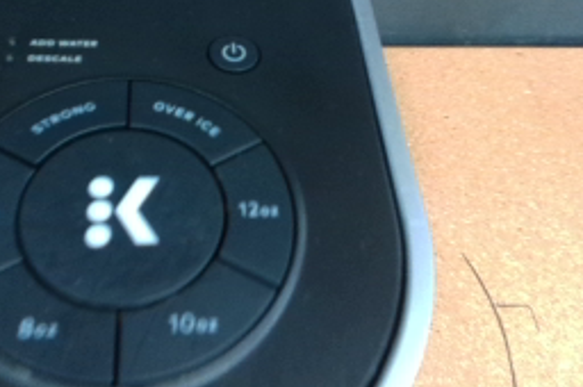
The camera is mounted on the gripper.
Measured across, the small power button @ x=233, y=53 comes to 1 centimeter.
